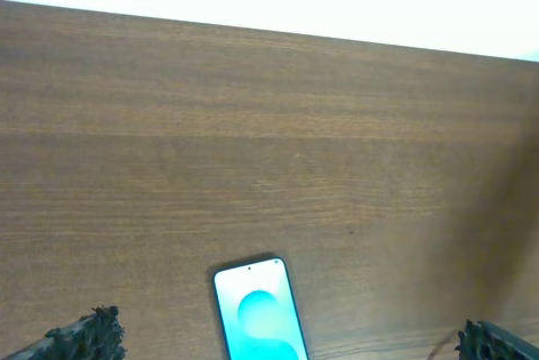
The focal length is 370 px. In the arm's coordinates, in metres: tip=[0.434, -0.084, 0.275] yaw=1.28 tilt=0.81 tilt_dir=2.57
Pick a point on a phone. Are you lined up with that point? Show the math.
Phone: at (263, 330)
Going straight down, the gripper lands at: (211, 329)
Offset right in the picture ≈ 0.048 m
Offset up in the picture ≈ -0.001 m
Picture right, in the arm's axes = (cos(yaw), sin(yaw)) = (cos(1.28), sin(1.28)) = (0.287, 0.958)
Picture up, in the arm's axes = (-sin(yaw), cos(yaw)) = (-0.958, 0.287)
Move = offset right × picture right + offset up × picture up = 0.048 × (0.287, 0.958) + (-0.001) × (-0.958, 0.287) = (0.015, 0.046) m
Goal = tip + move = (0.434, -0.084) + (0.015, 0.046) = (0.449, -0.038) m
Distance to move = √(0.015² + 0.046²) = 0.048 m
Lined up (within 0.02 m)? 0.048 ≥ 0.02, so no
